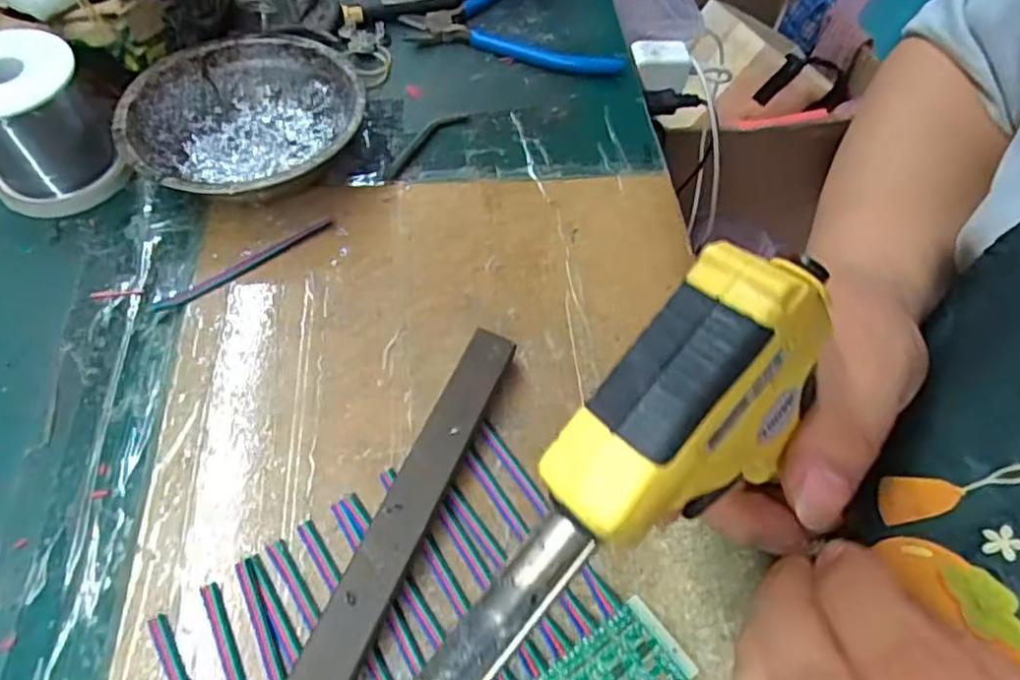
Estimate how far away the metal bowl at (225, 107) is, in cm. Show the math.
Opposite edges: (113, 117), (364, 117)
True span ≈ 13.9 cm
Apparent span = 364 - 113 = 251 px
Focal length ≈ 660 px
Depth = focal length * true span / apparent span = 660 * 13.9 / 251 = 36.5 cm
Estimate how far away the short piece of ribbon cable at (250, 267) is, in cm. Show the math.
Opposite edges: (154, 311), (332, 223)
True span ≈ 10.2 cm
Apparent span = sqrt((332 - 154)^2 + (311 - 223)^2) = 199 px
Depth = focal length * true span / apparent span = 660 * 10.2 / 199 = 33.8 cm
